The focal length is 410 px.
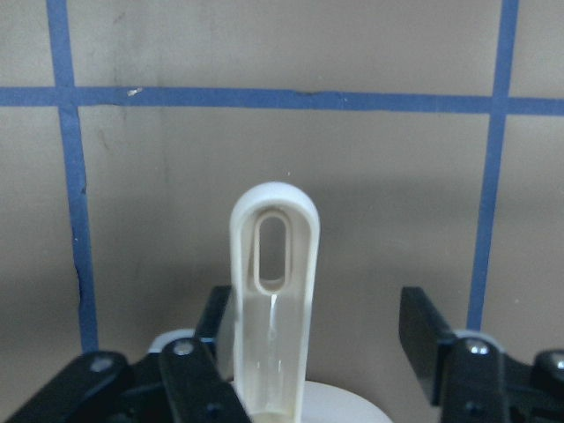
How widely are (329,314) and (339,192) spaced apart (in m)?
0.074

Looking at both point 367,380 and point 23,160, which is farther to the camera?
point 367,380

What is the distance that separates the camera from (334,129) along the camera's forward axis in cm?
22.8

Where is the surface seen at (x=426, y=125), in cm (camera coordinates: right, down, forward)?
(8.0, -4.8, 23.1)

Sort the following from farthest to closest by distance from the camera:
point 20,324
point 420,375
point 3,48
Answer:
1. point 20,324
2. point 3,48
3. point 420,375

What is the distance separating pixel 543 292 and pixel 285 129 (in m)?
0.189

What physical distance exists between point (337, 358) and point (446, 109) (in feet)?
0.527

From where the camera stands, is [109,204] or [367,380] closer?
[109,204]

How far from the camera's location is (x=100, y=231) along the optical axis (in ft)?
0.748

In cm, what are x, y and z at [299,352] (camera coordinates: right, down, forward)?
(0.6, 6.1, 17.5)

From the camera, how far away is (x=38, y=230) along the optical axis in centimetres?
22.5

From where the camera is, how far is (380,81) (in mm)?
225

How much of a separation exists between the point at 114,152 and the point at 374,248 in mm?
157

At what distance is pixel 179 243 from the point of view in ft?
0.762

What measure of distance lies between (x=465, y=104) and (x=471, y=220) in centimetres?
6.8

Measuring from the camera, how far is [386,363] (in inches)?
9.97

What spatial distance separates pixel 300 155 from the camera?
22.9 cm

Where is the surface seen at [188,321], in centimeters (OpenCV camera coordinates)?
(-5.7, 6.5, 24.0)

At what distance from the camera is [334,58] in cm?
22.1

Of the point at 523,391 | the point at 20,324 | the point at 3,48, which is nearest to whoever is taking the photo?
the point at 523,391

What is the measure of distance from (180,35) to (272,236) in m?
0.119

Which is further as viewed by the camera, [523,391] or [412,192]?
[412,192]

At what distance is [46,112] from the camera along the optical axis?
0.215 metres
